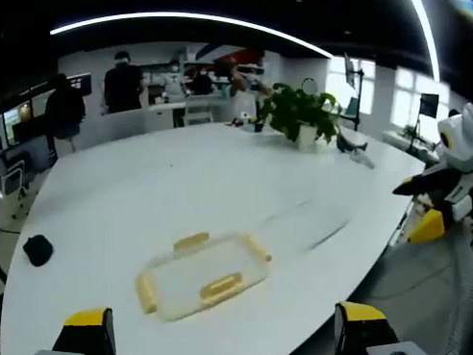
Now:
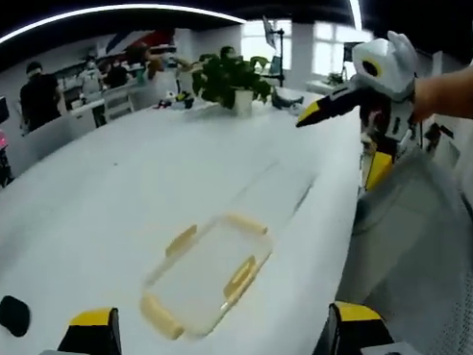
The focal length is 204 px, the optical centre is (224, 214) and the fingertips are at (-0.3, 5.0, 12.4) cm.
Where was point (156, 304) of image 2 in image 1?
[146, 282]
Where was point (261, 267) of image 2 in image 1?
[250, 288]
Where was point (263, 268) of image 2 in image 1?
[251, 289]
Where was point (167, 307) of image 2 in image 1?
[155, 287]
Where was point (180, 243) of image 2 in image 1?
[189, 244]
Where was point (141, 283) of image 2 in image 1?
[145, 263]
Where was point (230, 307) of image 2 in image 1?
[203, 308]
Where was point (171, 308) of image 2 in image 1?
[158, 289]
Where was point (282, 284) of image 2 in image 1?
[259, 308]
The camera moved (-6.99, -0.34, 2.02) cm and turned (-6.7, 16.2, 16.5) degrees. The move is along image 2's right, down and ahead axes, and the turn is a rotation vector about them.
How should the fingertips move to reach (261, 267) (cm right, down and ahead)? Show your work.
In image 1: (250, 288)
Lens distortion: small
With the camera's turn undone = (250, 288) rotated by (6.7, -16.2, -16.5) degrees = (209, 260)
Shift in x = 209 - 261 = -52 px
Pixels from centre = 209 - 224 = -15 px
Depth = (focal length · move right - pixels from centre · move ahead) / shift = (204 · (-6.99) - (-15) · 2.02) / (-52) = (-1425.96 - (-30.3)) / (-52) = -1395.66 / (-52) = 26.8 cm
Right of the camera ≈ 5.1 cm
Down from the camera ≈ 7.3 cm
From the fingertips = (right, down, depth) - fingertips = (5.1, 7.3, 26.8) - (-0.3, 5.0, 12.4) = (5.4, 2.3, 14.4) cm
Between the fingers? no
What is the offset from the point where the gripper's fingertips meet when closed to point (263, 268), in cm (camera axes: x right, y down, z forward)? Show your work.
In image 1: (251, 289)
Lens distortion: small
With the camera's turn undone = (251, 289) rotated by (6.7, -16.2, -16.5) degrees = (210, 260)
Shift in x = 210 - 263 = -53 px
Pixels from centre = 210 - 224 = -14 px
Depth = (focal length · move right - pixels from centre · move ahead) / shift = (204 · (-6.99) - (-14) · 2.02) / (-53) = (-1425.96 - (-28.28)) / (-53) = -1397.68 / (-53) = 26.4 cm
Right of the camera ≈ 5.3 cm
Down from the camera ≈ 7.3 cm
From the fingertips = (right, down, depth) - fingertips = (5.3, 7.3, 26.4) - (-0.3, 5.0, 12.4) = (5.6, 2.3, 14.0) cm
Between the fingers? no
